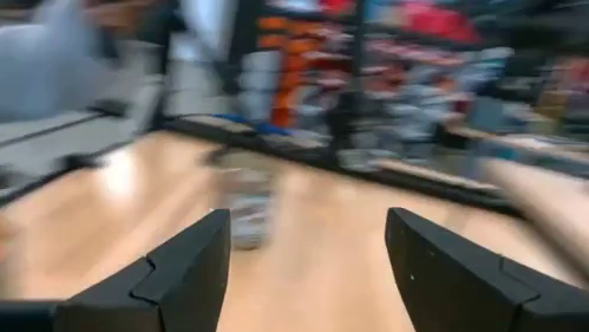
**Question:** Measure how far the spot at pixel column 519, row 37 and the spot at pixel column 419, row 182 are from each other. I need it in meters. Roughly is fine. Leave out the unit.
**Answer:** 0.32

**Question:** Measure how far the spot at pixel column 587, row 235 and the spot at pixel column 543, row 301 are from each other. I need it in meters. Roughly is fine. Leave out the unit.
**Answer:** 0.30

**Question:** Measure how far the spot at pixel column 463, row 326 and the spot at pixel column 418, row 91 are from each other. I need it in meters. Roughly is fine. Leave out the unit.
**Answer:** 2.47

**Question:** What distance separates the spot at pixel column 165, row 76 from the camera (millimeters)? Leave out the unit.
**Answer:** 732

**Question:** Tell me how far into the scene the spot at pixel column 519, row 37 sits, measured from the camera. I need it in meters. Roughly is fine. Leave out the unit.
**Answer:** 0.54

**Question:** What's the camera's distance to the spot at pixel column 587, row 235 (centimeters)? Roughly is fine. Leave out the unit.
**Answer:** 30

